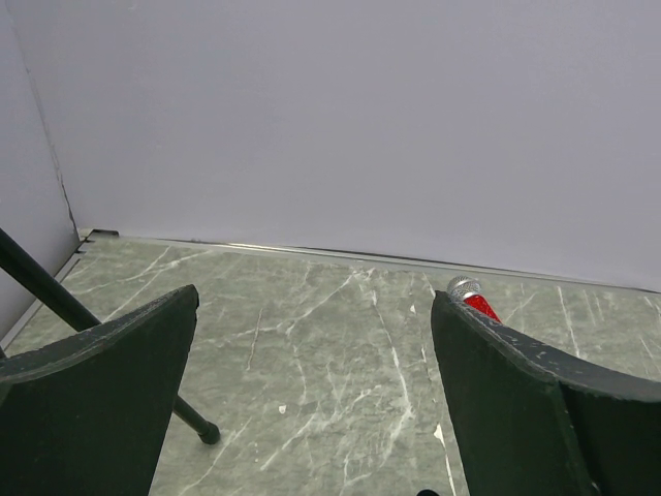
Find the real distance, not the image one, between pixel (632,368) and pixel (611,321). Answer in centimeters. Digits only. 9.4
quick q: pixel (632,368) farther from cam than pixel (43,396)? Yes.
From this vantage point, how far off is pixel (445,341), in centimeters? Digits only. 12.9
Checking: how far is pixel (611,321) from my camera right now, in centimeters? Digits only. 64.0
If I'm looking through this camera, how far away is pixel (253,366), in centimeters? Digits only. 49.0
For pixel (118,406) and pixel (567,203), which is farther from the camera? pixel (567,203)
